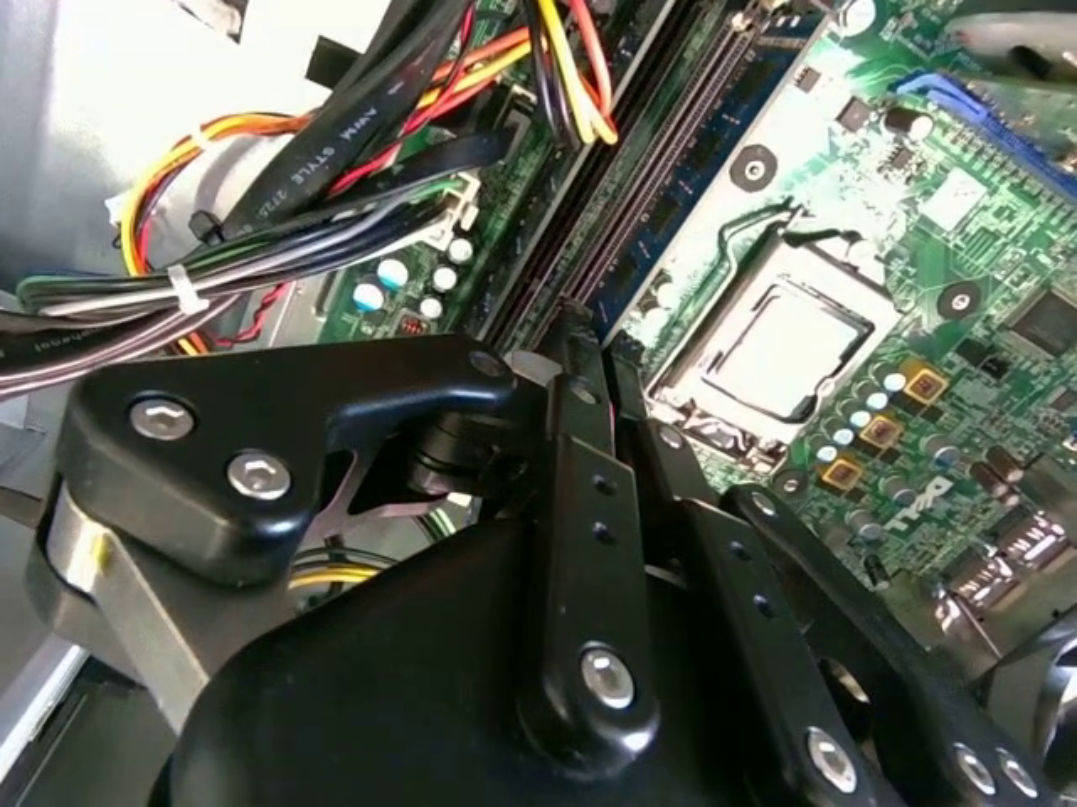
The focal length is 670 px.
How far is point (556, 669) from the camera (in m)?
0.06
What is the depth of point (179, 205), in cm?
18.5
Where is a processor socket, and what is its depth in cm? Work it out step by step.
Pixel: (798, 320)
Edges: (720, 421), (843, 264)
Size in the image = √((843 − 720)² + (421 − 264)²) = 199 px
Actual size ≈ 5.5 cm
Depth = focal length × actual size ÷ size in the image = 670 × 5.5 ÷ 199 = 18.5 cm
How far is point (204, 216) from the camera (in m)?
0.12
